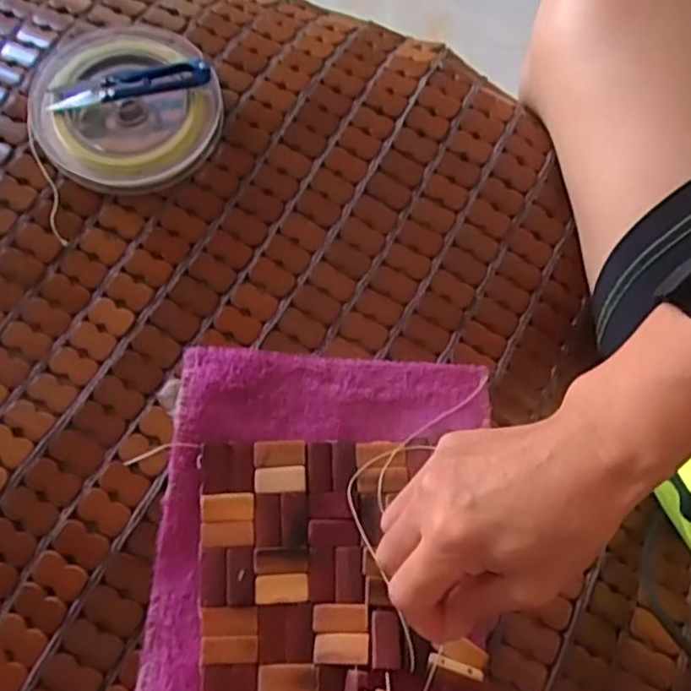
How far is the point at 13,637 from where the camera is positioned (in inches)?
13.32

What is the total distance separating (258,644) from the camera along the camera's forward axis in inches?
13.17

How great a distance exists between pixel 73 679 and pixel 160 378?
6.25 inches

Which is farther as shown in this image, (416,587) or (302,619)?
(302,619)

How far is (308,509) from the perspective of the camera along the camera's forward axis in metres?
0.36

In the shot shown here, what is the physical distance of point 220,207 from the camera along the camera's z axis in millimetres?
419

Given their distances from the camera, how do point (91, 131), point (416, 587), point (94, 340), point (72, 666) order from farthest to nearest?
point (91, 131), point (94, 340), point (72, 666), point (416, 587)

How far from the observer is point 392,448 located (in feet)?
1.23

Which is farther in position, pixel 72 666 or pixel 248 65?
pixel 248 65

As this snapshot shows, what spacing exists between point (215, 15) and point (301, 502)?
34.1cm

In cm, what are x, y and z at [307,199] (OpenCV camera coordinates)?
(-2.4, -9.3, 42.6)

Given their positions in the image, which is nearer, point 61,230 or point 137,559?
point 137,559

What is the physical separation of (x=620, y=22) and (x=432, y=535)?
30.8cm

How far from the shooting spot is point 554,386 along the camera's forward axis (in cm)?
41.3

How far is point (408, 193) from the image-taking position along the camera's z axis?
0.43 metres

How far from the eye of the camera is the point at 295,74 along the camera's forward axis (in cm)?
45.2

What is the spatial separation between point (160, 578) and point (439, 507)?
0.16 m

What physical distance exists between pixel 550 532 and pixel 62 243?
31.9cm

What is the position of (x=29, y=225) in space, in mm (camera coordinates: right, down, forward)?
(-193, -73, 407)

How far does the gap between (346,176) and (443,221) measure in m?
0.07

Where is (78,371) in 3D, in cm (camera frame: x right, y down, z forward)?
(-15.3, 1.5, 38.3)

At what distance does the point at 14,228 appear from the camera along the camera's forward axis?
40.6 centimetres

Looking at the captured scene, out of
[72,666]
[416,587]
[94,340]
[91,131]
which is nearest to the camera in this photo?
[416,587]
